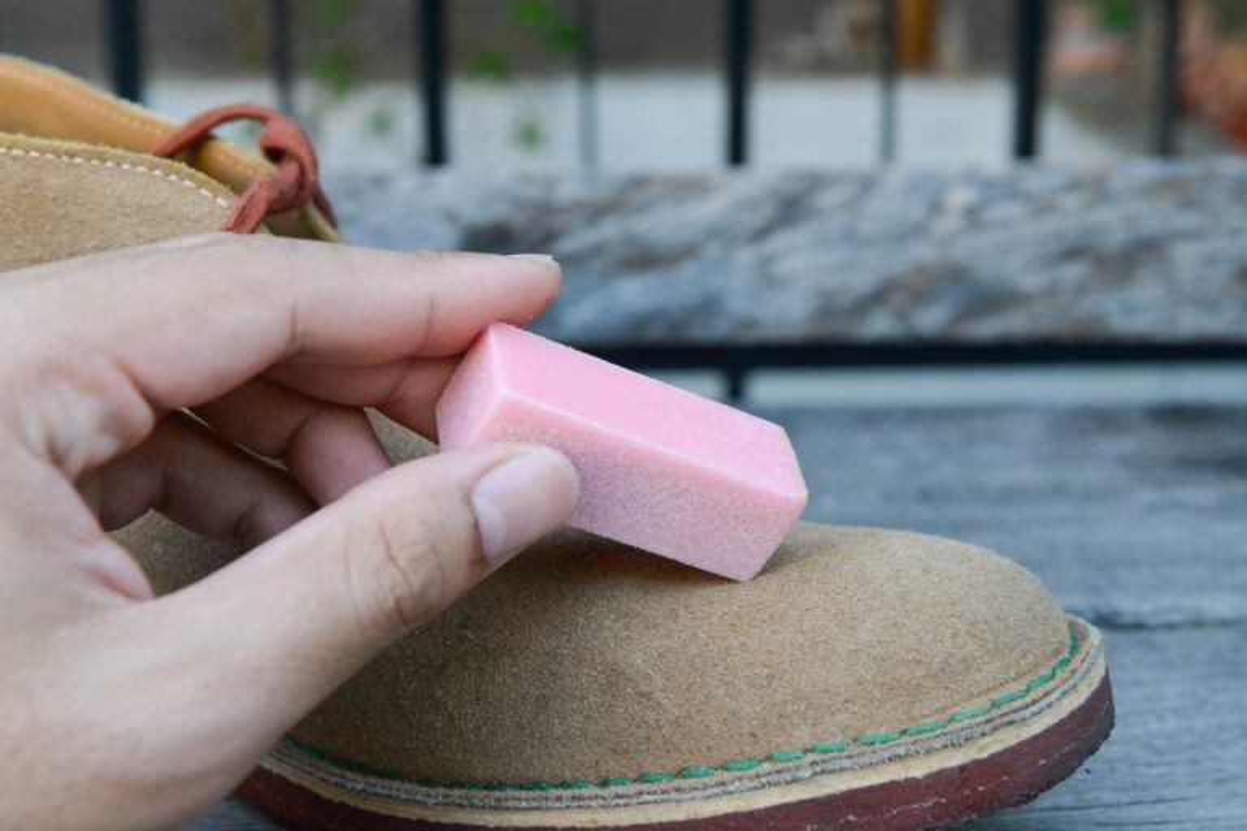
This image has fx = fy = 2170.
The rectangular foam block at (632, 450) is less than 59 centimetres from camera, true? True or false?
true

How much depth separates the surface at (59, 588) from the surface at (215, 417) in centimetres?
roughly 6.4 centimetres

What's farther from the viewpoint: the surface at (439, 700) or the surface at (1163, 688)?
the surface at (1163, 688)

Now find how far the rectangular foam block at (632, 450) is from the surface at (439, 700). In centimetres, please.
roughly 4.5 centimetres

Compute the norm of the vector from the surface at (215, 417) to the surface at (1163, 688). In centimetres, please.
roughly 15.9 centimetres

